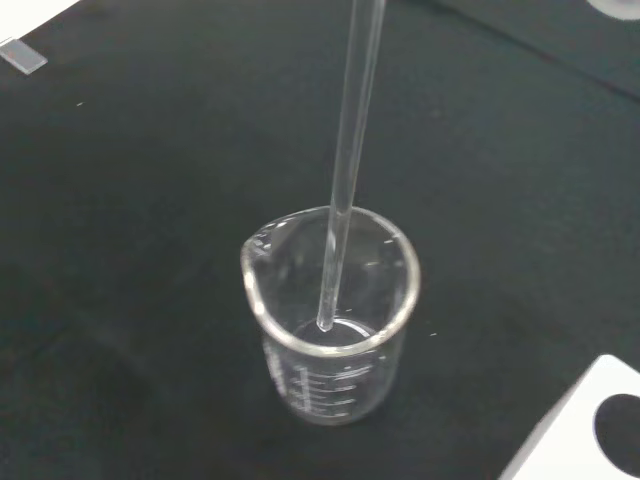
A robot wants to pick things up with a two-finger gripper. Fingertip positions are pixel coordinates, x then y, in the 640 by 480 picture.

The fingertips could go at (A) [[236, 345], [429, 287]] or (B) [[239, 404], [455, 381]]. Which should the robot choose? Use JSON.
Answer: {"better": "A", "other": "slips"}

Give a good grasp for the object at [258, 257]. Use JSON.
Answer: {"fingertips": [[224, 310], [433, 306]]}

